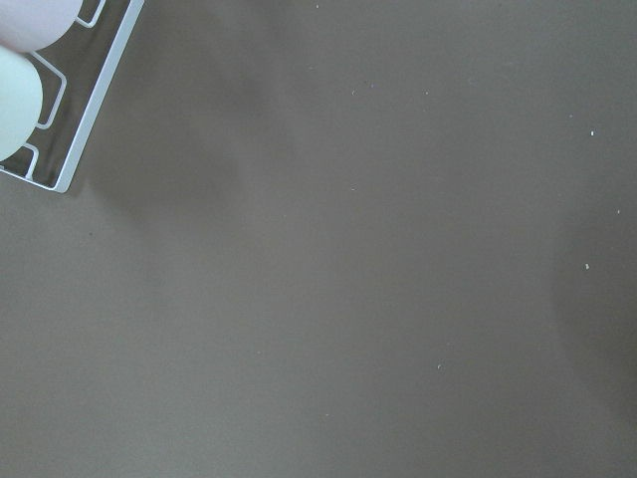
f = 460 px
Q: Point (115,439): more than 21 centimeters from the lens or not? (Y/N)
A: Y
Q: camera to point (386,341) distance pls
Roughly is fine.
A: ~34 centimeters
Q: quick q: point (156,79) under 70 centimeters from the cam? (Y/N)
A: Y
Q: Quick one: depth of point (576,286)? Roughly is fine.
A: ~34 centimeters
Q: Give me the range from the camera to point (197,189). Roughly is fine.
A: ~36 centimeters
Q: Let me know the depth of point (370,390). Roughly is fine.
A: ~34 centimeters
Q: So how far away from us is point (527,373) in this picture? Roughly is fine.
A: ~34 centimeters
